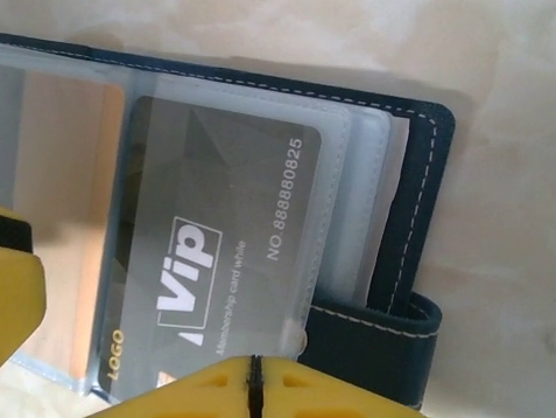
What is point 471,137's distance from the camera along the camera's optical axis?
0.331 feet

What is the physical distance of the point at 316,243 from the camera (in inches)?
4.06

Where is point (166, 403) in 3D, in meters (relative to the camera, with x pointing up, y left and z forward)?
(-0.030, 0.017, 0.070)

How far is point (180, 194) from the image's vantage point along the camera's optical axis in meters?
0.115

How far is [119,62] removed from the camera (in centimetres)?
12.9

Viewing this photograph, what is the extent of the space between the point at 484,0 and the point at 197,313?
0.320 feet

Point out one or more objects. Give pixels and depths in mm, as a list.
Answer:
- VIP card (220,236): 112 mm
- unpinned card holder (413,213): 100 mm

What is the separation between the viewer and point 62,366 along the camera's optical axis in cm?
13.6

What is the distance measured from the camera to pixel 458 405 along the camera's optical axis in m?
0.106

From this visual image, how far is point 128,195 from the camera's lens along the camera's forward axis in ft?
0.399

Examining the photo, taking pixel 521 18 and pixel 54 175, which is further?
pixel 54 175

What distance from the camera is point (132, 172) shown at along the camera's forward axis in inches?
4.74

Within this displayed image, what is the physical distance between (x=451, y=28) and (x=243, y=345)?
87 millimetres

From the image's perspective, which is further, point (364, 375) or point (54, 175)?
point (54, 175)

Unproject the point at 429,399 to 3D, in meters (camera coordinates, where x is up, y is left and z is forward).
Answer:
(-0.044, -0.035, 0.109)

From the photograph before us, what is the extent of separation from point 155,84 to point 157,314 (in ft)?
0.199

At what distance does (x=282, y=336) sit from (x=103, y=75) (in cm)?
8.3
